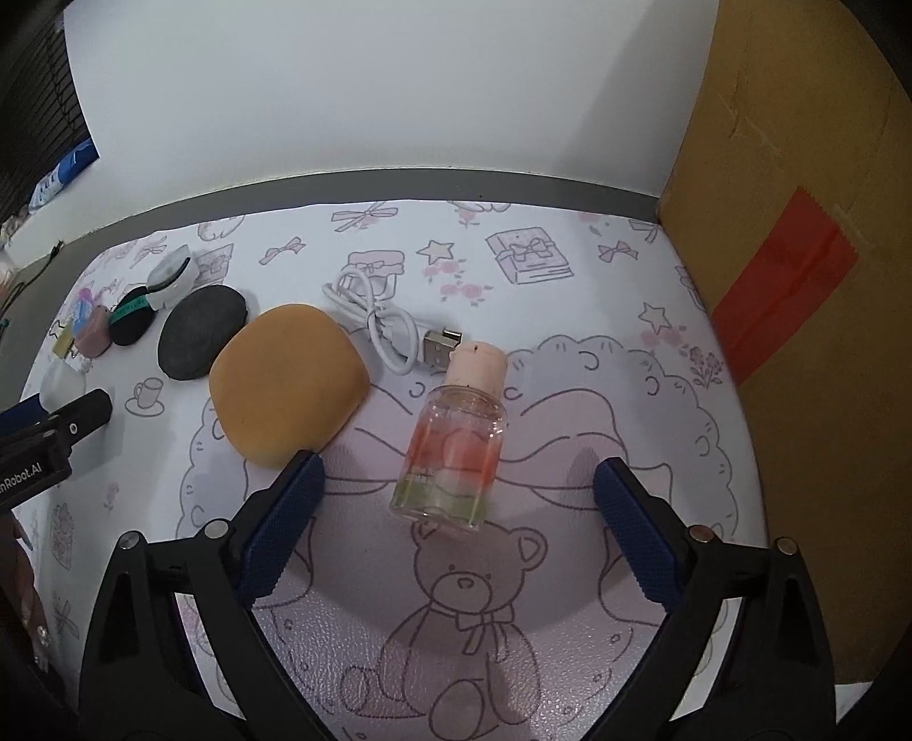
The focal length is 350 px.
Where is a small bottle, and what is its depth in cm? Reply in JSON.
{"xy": [457, 441], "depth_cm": 10.5}
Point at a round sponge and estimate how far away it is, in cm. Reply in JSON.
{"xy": [289, 379], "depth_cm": 11.6}
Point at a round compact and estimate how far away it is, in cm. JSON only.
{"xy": [200, 325], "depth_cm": 13.6}
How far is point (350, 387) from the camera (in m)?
0.122
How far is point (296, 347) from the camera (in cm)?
12.2
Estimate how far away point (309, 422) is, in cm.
11.2
